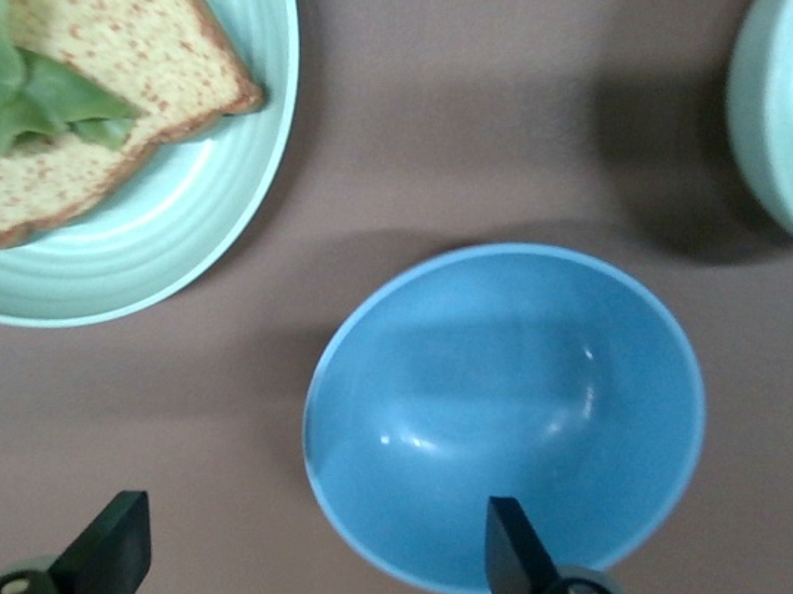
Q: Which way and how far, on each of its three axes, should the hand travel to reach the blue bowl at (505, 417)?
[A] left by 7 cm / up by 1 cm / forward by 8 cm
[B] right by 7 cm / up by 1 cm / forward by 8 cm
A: B
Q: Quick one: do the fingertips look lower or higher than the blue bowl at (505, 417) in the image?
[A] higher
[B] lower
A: B
